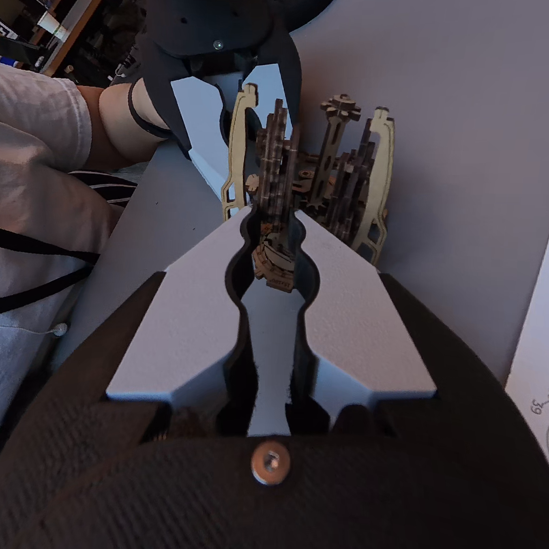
The spot at [176, 378] is at a depth of 7 centimeters.
Relative to the camera, the spot at [111, 65] sits at a depth of 338 centimeters.
The scene depth at the spot at [192, 294] is 9 centimeters.
From where the picture was taken, the spot at [380, 287] is about 9 centimeters away.
By my estimate, the spot at [364, 225] is 14 centimeters from the camera.
The z-distance from the camera to the spot at [310, 27] is 27 centimeters.
